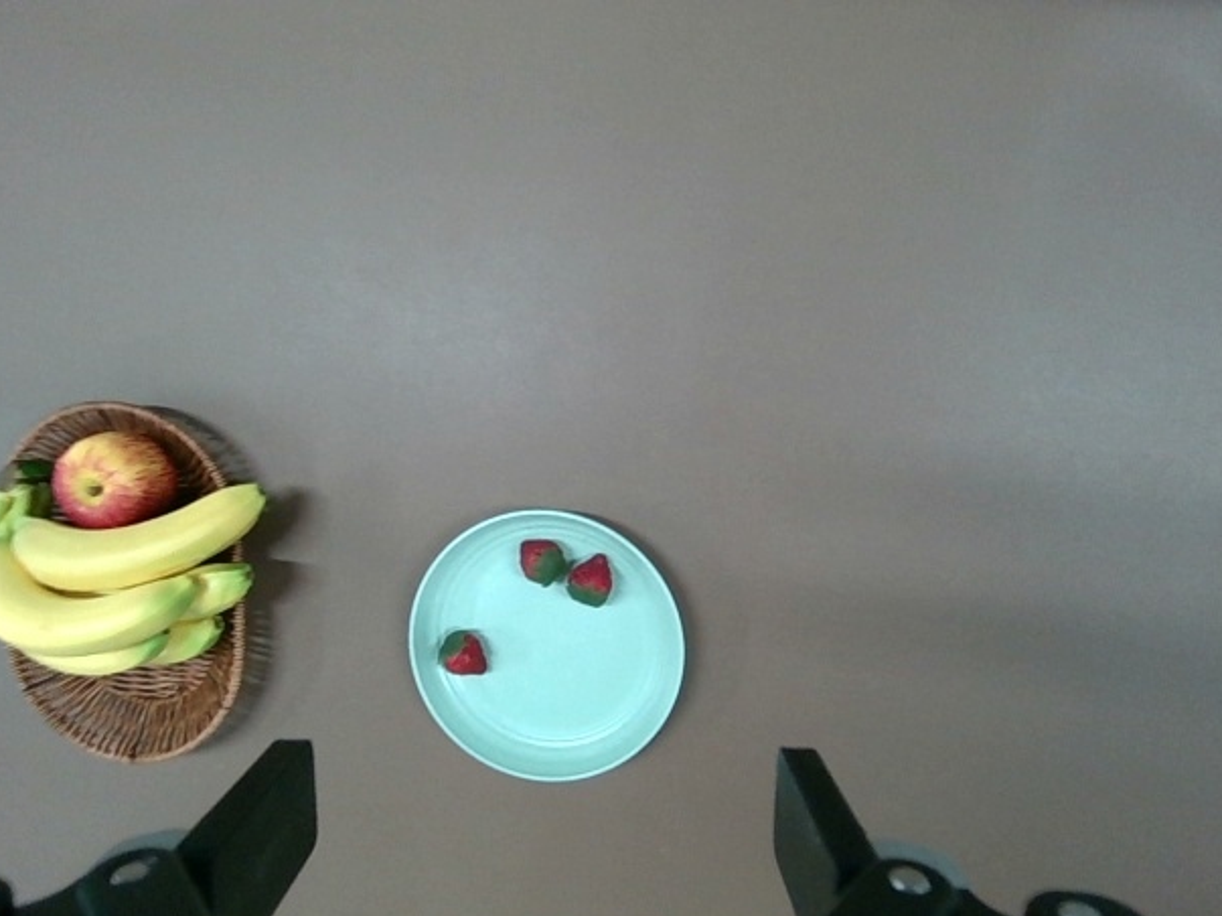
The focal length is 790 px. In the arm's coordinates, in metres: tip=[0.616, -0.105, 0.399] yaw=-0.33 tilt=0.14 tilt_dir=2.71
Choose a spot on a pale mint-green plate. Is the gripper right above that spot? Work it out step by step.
Pale mint-green plate: at (548, 702)
Where the gripper would land: (661, 539)
Gap right in the image: about -0.085 m
Gap up in the image: about -0.121 m
Image right, in the arm's axes = (cos(yaw), sin(yaw)) = (cos(-0.33), sin(-0.33)) = (0.946, -0.324)
Image up, in the arm's axes = (-sin(yaw), cos(yaw)) = (0.324, 0.946)
Move = gap right * image right + gap up * image up = -0.085 * (0.946, -0.324) + (-0.121) * (0.324, 0.946) = (-0.120, -0.087) m
New position = tip + move = (0.616, -0.105) + (-0.120, -0.087) = (0.496, -0.192) m
Length of the move = sqrt((-0.120)^2 + (-0.087)^2) = 0.148 m
Lined up (within 0.02 m)? 0.148 >= 0.02, so no
